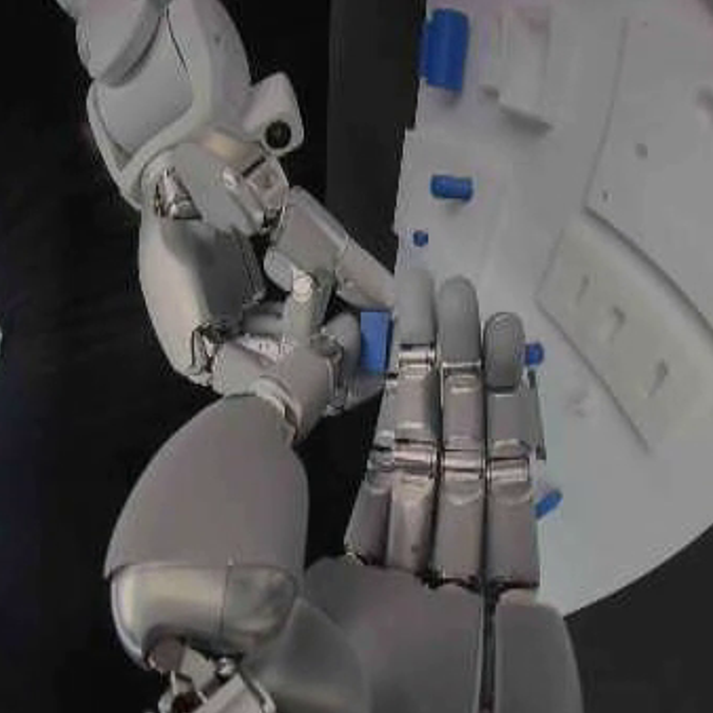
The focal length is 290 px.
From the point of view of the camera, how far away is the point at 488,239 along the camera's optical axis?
0.222m

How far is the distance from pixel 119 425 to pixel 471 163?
3.432ft

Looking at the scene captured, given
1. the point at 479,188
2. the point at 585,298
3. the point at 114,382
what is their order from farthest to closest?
the point at 114,382, the point at 479,188, the point at 585,298

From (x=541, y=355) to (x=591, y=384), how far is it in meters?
0.042

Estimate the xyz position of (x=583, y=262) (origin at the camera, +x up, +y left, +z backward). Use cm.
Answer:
(5.0, -14.0, -14.7)

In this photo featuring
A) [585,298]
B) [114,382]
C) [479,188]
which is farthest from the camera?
[114,382]

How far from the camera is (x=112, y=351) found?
35.65 inches

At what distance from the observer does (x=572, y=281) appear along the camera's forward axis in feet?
0.513

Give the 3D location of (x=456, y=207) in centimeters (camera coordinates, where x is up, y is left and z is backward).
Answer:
(10.9, -9.1, -24.5)

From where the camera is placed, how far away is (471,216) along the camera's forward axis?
0.758ft

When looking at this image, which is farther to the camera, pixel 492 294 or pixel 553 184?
pixel 492 294

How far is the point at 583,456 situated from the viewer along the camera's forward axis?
0.536 ft

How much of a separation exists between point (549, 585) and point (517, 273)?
0.697 feet

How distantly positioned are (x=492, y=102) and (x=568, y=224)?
0.103 meters

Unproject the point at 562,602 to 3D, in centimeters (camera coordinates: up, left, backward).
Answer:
(-15.9, -18.1, -17.4)

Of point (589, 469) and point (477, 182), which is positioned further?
point (477, 182)

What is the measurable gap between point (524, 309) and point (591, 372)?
0.064 meters

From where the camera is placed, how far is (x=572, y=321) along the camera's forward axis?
0.523ft

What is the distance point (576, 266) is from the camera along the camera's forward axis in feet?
0.499

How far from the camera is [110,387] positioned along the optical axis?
806mm

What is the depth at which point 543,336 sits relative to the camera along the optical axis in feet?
0.621

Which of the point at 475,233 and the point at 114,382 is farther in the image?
the point at 114,382

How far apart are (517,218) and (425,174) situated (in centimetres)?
11.6
